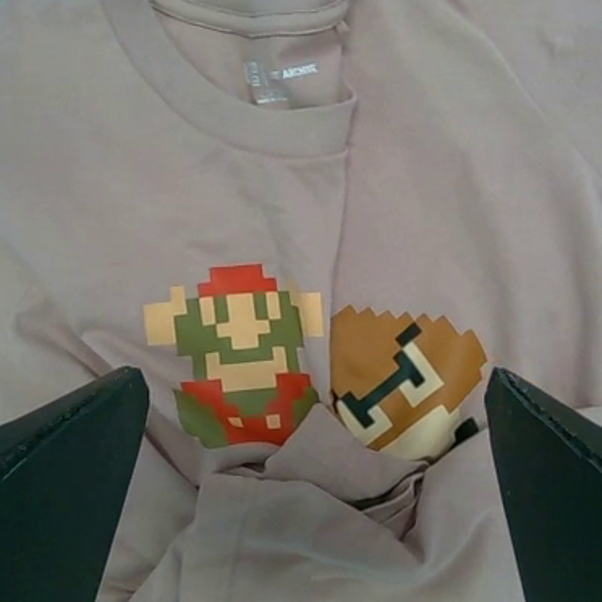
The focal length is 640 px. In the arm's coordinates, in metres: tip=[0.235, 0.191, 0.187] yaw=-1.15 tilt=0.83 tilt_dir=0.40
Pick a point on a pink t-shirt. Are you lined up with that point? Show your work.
Pink t-shirt: pixel (505, 159)
Going straight down, the gripper lands at: (320, 328)
Gap right in the image ≈ 0.093 m
Gap up in the image ≈ 0.085 m
Image right, in the arm's axes = (cos(yaw), sin(yaw)) = (cos(-1.15), sin(-1.15)) = (0.408, -0.913)
Image up, in the arm's axes = (-sin(yaw), cos(yaw)) = (0.913, 0.408)
Move = gap right × image right + gap up × image up = 0.093 × (0.408, -0.913) + 0.085 × (0.913, 0.408) = (0.116, -0.050) m
Target = tip + move = (0.235, 0.191) + (0.116, -0.050) = (0.351, 0.141) m
Length of the move = √(0.116² + (-0.050)²) = 0.126 m
Lined up (within 0.02 m)? 0.126 ≥ 0.02, so no
